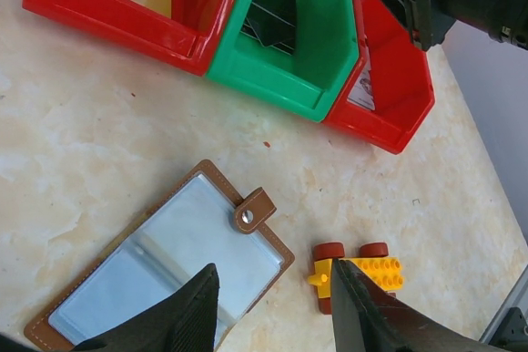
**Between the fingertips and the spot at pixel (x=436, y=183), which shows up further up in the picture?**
the spot at pixel (x=436, y=183)

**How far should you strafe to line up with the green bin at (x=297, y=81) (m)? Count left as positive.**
-0.014

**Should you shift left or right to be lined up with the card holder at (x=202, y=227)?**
left

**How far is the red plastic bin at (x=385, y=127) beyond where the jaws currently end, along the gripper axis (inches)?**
10.2

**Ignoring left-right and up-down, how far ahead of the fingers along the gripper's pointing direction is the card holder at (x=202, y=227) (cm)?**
9.0

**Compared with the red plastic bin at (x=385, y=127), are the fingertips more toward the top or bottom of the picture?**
bottom

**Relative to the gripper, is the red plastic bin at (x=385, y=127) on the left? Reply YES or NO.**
NO

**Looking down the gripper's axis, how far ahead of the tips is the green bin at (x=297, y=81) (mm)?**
227

